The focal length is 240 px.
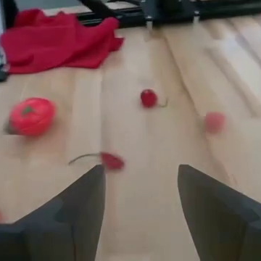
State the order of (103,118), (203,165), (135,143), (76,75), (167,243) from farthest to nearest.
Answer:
(76,75) → (103,118) → (135,143) → (203,165) → (167,243)

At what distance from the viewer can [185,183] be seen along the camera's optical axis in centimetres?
9.7

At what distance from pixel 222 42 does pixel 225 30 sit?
2.26 inches

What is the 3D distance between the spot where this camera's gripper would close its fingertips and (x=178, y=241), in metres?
0.144

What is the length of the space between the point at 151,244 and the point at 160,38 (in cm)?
41.5

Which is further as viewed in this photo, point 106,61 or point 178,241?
point 106,61

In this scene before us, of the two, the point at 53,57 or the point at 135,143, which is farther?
the point at 53,57

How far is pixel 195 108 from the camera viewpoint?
345 millimetres

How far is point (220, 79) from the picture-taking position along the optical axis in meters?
0.390

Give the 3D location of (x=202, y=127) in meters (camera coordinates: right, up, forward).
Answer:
(0.096, 0.004, 0.319)

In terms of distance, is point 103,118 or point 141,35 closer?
point 103,118

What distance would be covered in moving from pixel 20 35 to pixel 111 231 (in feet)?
1.377

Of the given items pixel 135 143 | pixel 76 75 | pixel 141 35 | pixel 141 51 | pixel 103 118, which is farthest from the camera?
pixel 141 35

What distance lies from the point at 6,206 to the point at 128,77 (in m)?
0.272

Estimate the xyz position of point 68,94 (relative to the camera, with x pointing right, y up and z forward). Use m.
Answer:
(-0.103, 0.059, 0.387)

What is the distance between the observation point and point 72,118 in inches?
13.65

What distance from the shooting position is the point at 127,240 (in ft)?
0.730

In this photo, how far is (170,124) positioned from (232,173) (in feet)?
0.330

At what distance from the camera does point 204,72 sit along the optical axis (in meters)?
0.408

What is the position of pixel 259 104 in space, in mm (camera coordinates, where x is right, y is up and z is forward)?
(185, 37, 343)

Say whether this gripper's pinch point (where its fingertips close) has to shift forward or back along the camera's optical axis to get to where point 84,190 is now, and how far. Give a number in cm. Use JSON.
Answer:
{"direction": "back", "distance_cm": 3.2}

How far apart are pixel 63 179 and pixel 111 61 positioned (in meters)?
0.263

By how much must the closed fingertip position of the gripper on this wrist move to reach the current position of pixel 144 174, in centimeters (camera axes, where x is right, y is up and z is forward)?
(0.9, -3.2, 16.4)

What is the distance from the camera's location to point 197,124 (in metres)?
0.323

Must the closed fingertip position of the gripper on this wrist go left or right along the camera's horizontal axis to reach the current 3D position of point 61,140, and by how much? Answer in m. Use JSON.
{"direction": "left", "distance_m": 0.101}

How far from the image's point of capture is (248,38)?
1.575 ft

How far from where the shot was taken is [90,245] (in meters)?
0.075
